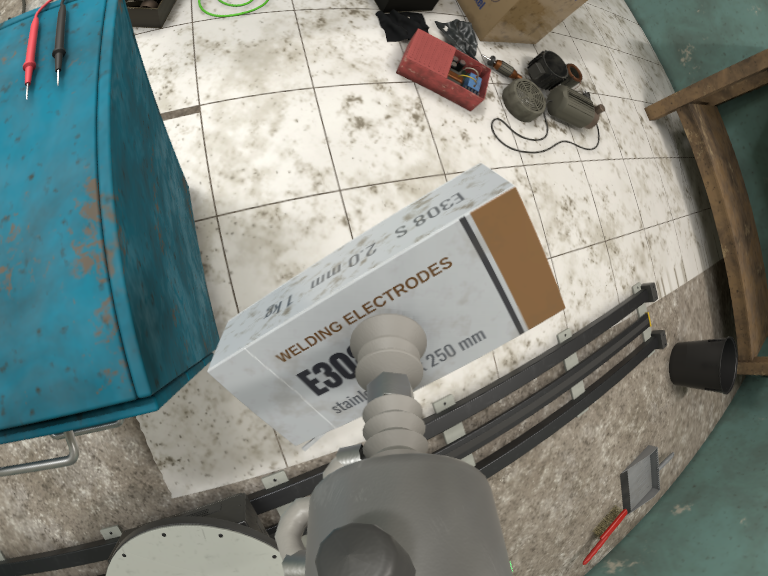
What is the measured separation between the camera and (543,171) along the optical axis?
45.84 inches

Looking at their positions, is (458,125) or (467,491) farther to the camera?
(458,125)

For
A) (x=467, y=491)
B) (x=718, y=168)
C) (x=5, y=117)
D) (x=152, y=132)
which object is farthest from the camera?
(x=718, y=168)

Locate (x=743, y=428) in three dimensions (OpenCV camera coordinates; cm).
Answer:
(193.3, 75.5, 135.2)

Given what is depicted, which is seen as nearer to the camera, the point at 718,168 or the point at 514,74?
the point at 514,74

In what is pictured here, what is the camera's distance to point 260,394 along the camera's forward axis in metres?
0.130

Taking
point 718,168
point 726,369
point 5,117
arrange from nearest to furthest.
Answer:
point 5,117
point 726,369
point 718,168

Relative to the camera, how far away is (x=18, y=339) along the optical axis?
19.0cm

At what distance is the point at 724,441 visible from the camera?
1.369m

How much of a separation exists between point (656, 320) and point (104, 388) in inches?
67.90

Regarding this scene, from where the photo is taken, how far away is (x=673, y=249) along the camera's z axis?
142.3 centimetres

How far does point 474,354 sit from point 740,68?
6.272 feet

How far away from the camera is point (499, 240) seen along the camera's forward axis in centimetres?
10.8

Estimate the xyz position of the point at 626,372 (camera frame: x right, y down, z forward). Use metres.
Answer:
(0.864, 0.301, 1.177)

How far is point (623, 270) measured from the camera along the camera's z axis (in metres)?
1.265

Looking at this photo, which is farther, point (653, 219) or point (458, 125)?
point (653, 219)

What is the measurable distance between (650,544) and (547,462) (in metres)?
0.767

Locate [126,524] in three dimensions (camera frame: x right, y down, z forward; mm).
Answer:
(-624, 573, 672)

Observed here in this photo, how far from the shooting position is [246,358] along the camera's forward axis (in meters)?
0.122

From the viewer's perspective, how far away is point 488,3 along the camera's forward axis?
102.3 cm

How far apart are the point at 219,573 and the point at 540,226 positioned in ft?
4.000

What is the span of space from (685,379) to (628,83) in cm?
140.7

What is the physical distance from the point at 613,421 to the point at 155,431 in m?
1.442
